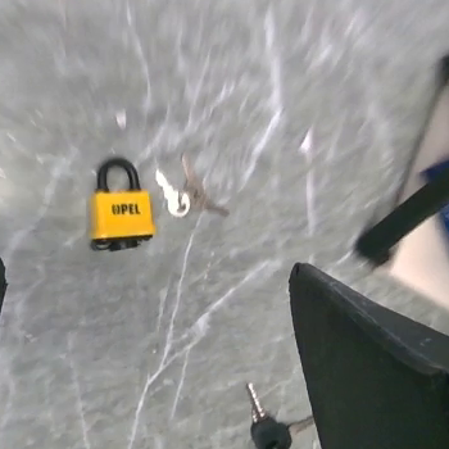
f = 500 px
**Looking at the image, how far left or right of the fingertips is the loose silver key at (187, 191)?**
right by 0.8 inches

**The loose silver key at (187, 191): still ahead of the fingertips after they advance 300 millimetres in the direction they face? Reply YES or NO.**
NO

